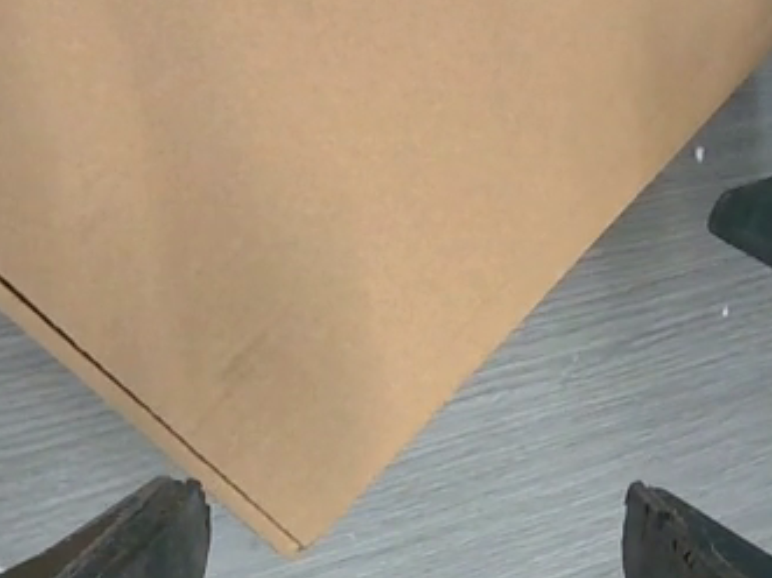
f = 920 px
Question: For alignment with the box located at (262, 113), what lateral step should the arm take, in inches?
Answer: Left by 1.5in

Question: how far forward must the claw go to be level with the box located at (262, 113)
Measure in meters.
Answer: About 0.113m

